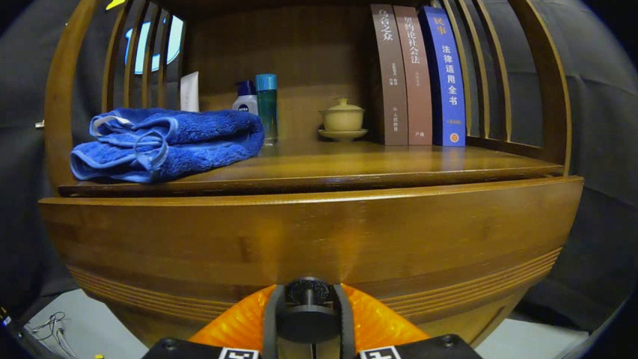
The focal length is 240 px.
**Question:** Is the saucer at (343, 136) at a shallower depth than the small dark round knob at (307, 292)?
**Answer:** Nope.

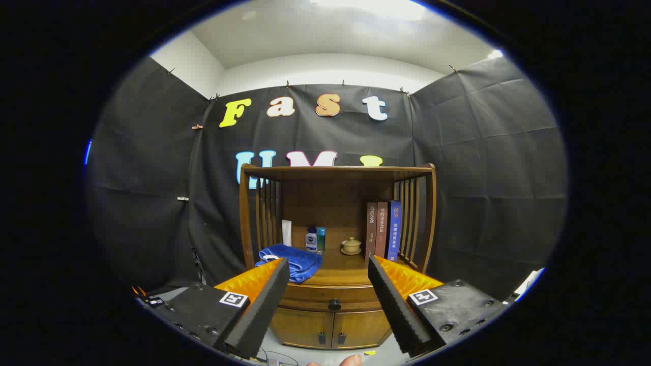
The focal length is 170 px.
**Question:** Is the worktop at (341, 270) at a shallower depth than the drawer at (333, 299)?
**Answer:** Nope.

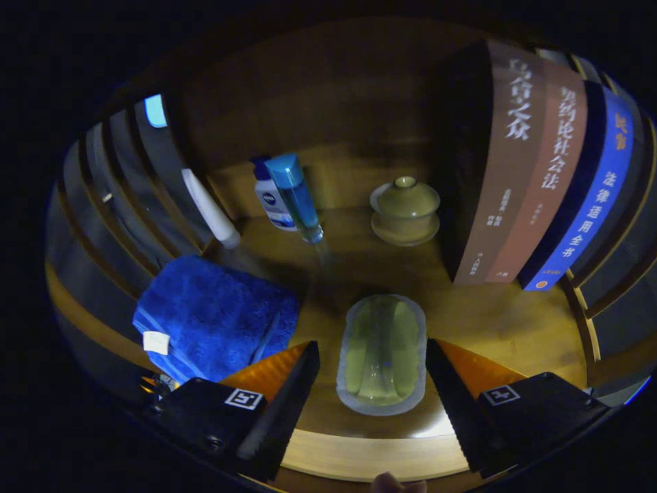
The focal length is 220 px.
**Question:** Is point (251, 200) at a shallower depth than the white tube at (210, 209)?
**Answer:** Nope.

